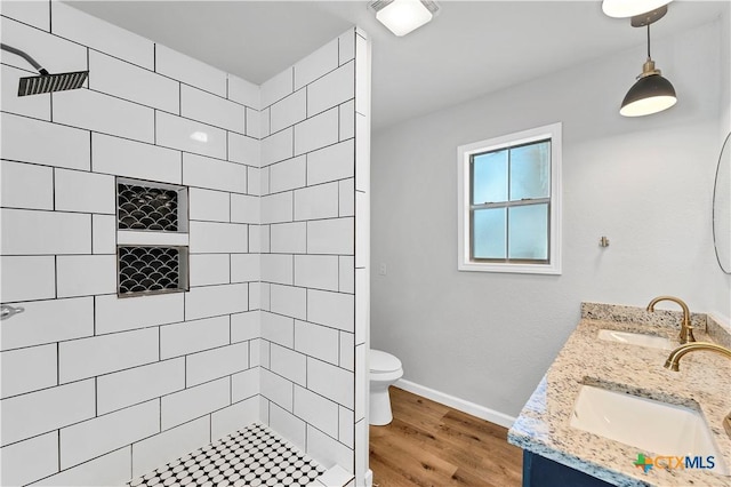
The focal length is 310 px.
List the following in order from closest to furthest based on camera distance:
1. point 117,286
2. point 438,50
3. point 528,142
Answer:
point 117,286
point 438,50
point 528,142

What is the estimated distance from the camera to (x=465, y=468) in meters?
1.81

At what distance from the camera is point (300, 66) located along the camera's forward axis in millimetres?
1697

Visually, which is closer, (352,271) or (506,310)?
(352,271)

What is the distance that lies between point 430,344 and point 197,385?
5.67ft

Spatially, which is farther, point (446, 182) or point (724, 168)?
point (446, 182)

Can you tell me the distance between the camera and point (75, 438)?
4.23 feet

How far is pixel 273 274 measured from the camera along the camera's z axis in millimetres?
1838

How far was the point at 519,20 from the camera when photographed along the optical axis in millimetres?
1513

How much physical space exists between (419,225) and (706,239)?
170 centimetres

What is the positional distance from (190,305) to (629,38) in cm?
271

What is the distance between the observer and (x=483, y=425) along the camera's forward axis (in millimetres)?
2225

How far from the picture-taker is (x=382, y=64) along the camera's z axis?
189 cm

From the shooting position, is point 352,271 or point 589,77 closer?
point 352,271

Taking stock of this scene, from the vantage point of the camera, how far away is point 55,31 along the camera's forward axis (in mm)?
1278

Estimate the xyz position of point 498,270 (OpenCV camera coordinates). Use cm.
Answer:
(95, 19, 225)

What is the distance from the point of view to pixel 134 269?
4.93ft

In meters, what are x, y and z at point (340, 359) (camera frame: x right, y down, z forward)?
(-0.12, 0.55, 1.49)

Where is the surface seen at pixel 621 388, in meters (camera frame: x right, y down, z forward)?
(0.84, 0.47, 1.03)

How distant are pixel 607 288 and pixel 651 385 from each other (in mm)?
980

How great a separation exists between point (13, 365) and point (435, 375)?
2.44 meters

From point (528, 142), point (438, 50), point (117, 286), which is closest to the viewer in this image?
point (117, 286)

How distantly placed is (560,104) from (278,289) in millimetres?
2105
